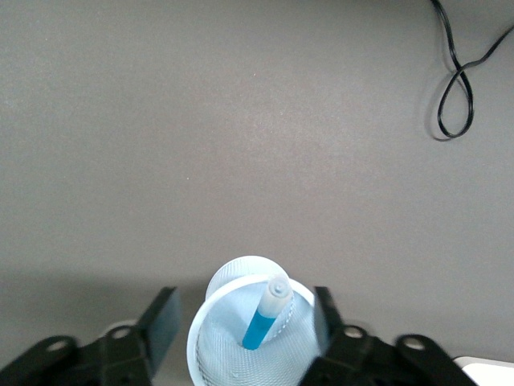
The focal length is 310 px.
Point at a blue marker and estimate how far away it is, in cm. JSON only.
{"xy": [277, 295], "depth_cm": 17.5}
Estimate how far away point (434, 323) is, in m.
0.31
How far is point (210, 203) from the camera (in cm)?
28.3
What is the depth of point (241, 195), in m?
0.29
